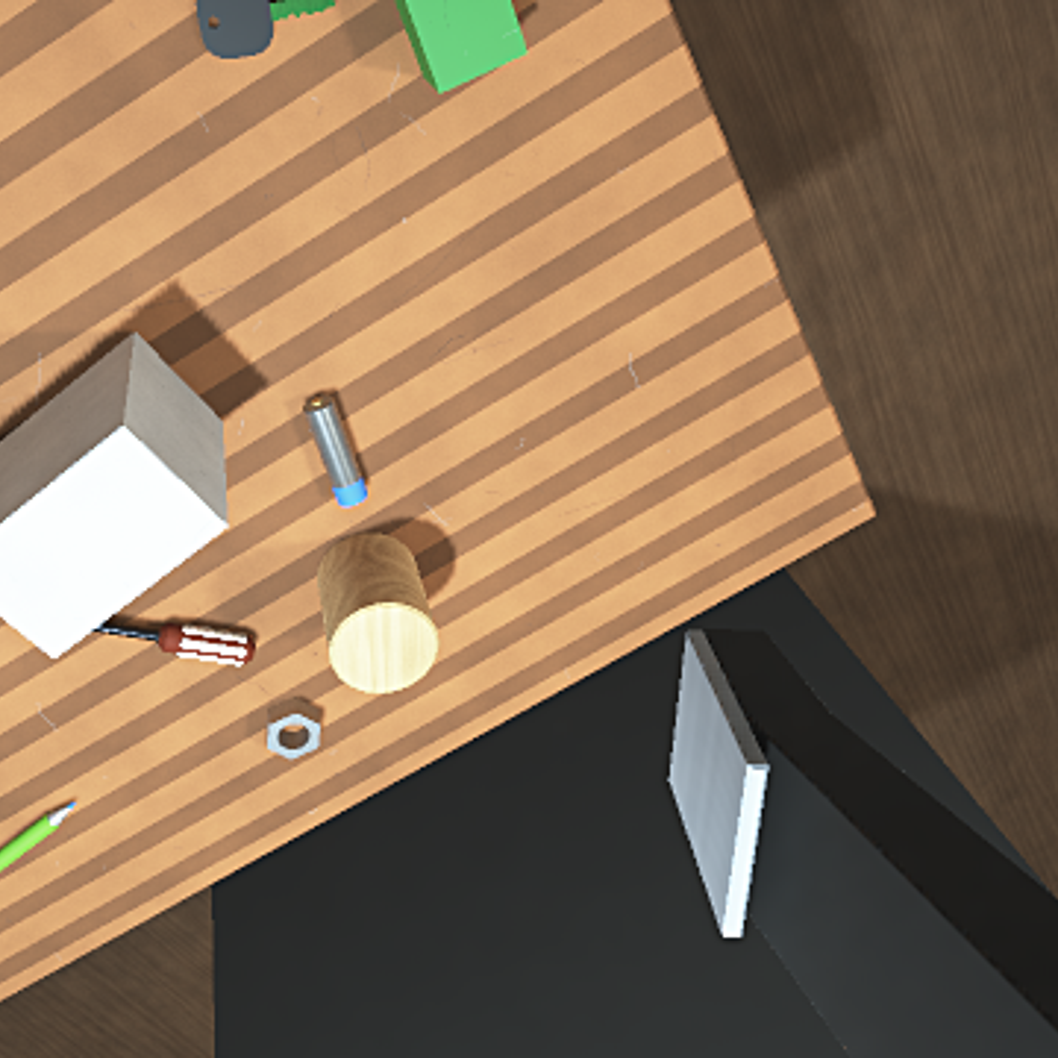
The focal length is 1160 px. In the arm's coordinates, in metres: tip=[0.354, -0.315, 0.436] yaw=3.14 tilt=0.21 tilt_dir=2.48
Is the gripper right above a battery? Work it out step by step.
Battery: at (336, 451)
Spot straight below the gripper: (239, 140)
Error right in the picture ~ 0.033 m
Error up in the picture ~ -0.129 m
Picture right, in the arm's axes = (cos(yaw), sin(yaw)) = (cos(3.14), sin(3.14)) = (-1.000, 0.002)
Picture up, in the arm's axes = (-sin(yaw), cos(yaw)) = (-0.002, -1.000)
Move = error right * picture right + error up * picture up = 0.033 * (-1.000, 0.002) + (-0.129) * (-0.002, -1.000) = (-0.033, 0.129) m
Target = tip + move = (0.354, -0.315) + (-0.033, 0.129) = (0.321, -0.186) m
Length of the move = sqrt((-0.033)**2 + 0.129**2) = 0.133 m
Lined up (within 0.02 m)? 0.133 >= 0.02, so no
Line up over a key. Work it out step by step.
Key: at (248, 24)
Spot straight below the gripper: (239, 140)
Error right in the picture ~ 0.005 m
Error up in the picture ~ 0.041 m
Picture right, in the arm's axes = (cos(yaw), sin(yaw)) = (cos(3.14), sin(3.14)) = (-1.000, 0.002)
Picture up, in the arm's axes = (-sin(yaw), cos(yaw)) = (-0.002, -1.000)
Move = error right * picture right + error up * picture up = 0.005 * (-1.000, 0.002) + 0.041 * (-0.002, -1.000) = (-0.005, -0.041) m
Target = tip + move = (0.354, -0.315) + (-0.005, -0.041) = (0.349, -0.356) m
Length of the move = sqrt((-0.005)**2 + (-0.041)**2) = 0.041 m
Lined up before moving (within 0.02 m)? 0.041 >= 0.02, so no
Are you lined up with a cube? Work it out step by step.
Cube: at (459, 36)
Spot straight below the gripper: (239, 140)
Error right in the picture ~ 0.078 m
Error up in the picture ~ 0.041 m
Picture right, in the arm's axes = (cos(yaw), sin(yaw)) = (cos(3.14), sin(3.14)) = (-1.000, 0.002)
Picture up, in the arm's axes = (-sin(yaw), cos(yaw)) = (-0.002, -1.000)
Move = error right * picture right + error up * picture up = 0.078 * (-1.000, 0.002) + 0.041 * (-0.002, -1.000) = (-0.078, -0.041) m
Target = tip + move = (0.354, -0.315) + (-0.078, -0.041) = (0.276, -0.356) m
Length of the move = sqrt((-0.078)**2 + (-0.041)**2) = 0.088 m
Lined up (within 0.02 m)? 0.088 >= 0.02, so no
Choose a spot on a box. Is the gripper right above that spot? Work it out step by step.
Box: at (92, 498)
Spot straight below the gripper: (239, 140)
Error right in the picture ~ -0.061 m
Error up in the picture ~ -0.102 m
Picture right, in the arm's axes = (cos(yaw), sin(yaw)) = (cos(3.14), sin(3.14)) = (-1.000, 0.002)
Picture up, in the arm's axes = (-sin(yaw), cos(yaw)) = (-0.002, -1.000)
Move = error right * picture right + error up * picture up = -0.061 * (-1.000, 0.002) + (-0.102) * (-0.002, -1.000) = (0.061, 0.102) m
Target = tip + move = (0.354, -0.315) + (0.061, 0.102) = (0.415, -0.213) m
Length of the move = sqrt(0.061**2 + 0.102**2) = 0.119 m
Lined up (within 0.02 m)? 0.119 >= 0.02, so no
